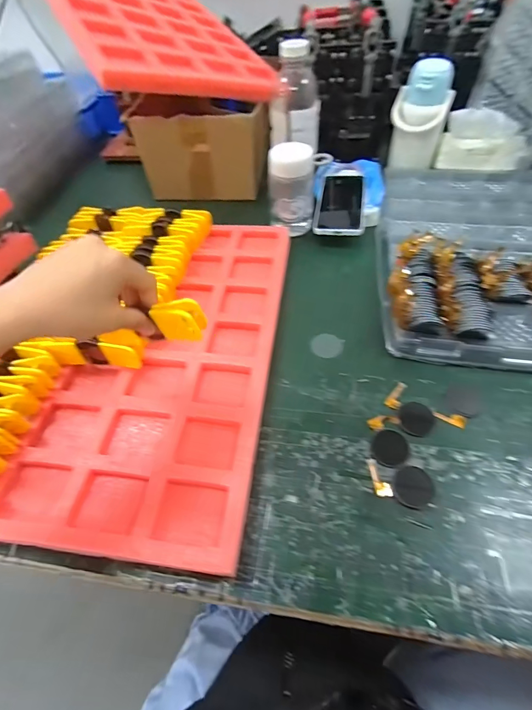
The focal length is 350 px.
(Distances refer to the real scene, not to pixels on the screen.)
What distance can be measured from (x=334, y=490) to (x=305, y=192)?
450 mm

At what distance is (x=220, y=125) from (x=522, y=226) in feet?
1.735

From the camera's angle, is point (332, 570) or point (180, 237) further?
point (180, 237)

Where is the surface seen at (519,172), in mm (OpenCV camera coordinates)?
(458, -331, 642)

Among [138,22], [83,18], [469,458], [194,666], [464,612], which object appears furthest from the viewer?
[138,22]

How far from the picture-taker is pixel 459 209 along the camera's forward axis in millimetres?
616

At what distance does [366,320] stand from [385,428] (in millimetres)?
164

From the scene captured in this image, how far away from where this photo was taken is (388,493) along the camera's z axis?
13.66 inches

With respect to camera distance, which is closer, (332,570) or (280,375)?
(332,570)

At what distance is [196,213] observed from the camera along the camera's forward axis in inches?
22.76

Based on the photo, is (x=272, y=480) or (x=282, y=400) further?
(x=282, y=400)

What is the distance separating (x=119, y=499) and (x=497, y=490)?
366 mm

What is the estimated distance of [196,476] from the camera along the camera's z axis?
350mm

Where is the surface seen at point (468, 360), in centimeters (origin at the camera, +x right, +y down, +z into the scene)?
(24.5, 0.6, 43.0)

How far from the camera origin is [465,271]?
1.536ft

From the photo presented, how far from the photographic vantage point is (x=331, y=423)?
397mm

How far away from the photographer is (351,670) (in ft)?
1.298

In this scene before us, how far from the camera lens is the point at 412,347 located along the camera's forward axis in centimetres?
43.4

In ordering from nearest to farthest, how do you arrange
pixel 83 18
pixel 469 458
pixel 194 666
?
pixel 469 458 < pixel 194 666 < pixel 83 18

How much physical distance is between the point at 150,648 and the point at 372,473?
0.936 metres

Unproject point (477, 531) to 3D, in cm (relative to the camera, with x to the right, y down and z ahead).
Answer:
(19.3, 16.1, 32.3)

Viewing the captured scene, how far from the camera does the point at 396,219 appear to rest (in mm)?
613

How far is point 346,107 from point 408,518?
0.725 metres
